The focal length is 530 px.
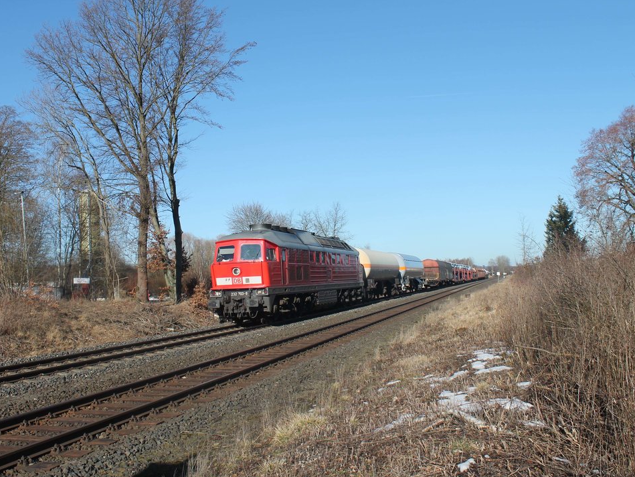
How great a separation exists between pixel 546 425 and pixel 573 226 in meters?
14.7

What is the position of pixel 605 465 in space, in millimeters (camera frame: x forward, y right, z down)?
(4024, 2109, 1661)

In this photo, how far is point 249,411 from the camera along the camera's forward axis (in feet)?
26.8

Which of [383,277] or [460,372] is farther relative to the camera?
[383,277]

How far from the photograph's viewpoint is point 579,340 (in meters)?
6.07

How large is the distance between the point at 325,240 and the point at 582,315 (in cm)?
2034

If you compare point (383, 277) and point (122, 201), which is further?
point (383, 277)

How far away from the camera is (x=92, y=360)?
39.7ft

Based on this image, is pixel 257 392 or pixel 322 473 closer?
pixel 322 473

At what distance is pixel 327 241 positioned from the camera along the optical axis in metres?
26.8

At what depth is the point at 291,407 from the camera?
7.96 m

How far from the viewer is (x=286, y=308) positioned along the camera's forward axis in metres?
21.5

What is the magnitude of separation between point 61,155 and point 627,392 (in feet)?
99.4

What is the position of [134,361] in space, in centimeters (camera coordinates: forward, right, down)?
(1220, -428, 287)

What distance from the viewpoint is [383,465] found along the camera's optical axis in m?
4.52

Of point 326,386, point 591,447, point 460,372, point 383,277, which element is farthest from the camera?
point 383,277

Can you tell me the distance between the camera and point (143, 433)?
6.82 metres

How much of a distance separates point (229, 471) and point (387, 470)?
5.70ft

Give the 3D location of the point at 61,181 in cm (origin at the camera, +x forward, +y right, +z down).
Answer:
(3264, -1616, -357)

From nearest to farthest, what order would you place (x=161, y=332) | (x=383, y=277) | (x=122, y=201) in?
(x=161, y=332)
(x=122, y=201)
(x=383, y=277)

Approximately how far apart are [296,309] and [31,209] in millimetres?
18855

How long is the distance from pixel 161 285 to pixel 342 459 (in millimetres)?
42206

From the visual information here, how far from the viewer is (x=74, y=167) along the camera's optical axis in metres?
27.3
